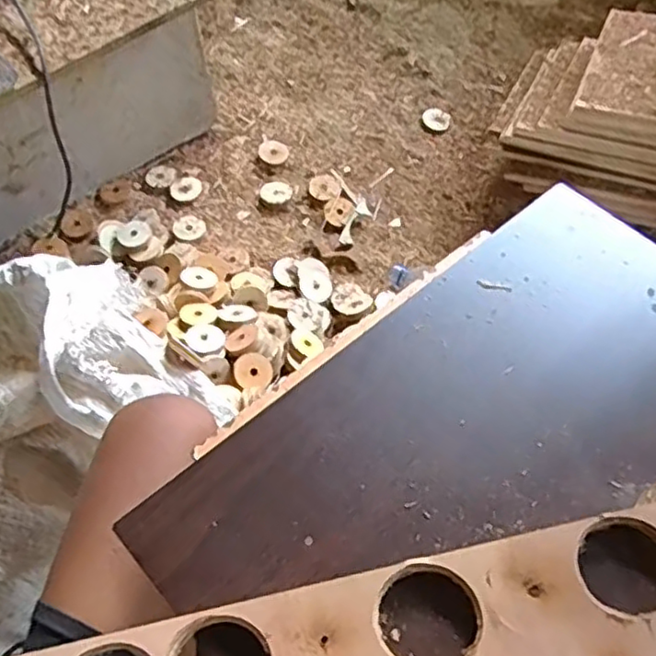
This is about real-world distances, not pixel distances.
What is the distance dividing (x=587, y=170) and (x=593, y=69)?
0.446 ft

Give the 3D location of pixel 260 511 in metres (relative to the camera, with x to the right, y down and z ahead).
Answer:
(-0.042, 0.114, 0.397)

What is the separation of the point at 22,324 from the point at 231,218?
0.46 m

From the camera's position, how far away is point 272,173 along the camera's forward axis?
4.007ft

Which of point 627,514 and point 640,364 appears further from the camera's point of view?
point 640,364

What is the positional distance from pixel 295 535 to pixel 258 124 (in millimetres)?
1046

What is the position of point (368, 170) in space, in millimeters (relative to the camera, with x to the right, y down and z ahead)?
(70, -268, 1224)

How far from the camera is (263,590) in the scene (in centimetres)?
37.1

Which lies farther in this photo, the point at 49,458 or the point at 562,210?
the point at 49,458

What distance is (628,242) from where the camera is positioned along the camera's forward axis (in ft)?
1.74

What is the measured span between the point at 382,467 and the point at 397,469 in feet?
0.03

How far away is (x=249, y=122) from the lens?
1.30 metres

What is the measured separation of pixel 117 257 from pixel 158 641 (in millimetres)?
807

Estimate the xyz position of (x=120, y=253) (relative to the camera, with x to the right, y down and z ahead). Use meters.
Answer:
(-0.336, -0.114, 1.091)

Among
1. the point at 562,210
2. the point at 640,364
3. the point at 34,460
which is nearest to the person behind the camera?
the point at 640,364

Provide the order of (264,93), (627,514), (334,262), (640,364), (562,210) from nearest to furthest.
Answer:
(627,514)
(640,364)
(562,210)
(334,262)
(264,93)

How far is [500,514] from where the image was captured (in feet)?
1.30

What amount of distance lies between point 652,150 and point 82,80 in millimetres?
824

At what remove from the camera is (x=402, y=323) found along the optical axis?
48.2 cm

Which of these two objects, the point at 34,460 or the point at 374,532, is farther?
the point at 34,460

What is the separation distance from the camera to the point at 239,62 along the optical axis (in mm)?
1407

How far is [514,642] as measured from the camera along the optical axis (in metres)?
0.34

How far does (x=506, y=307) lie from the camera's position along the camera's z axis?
0.49 meters
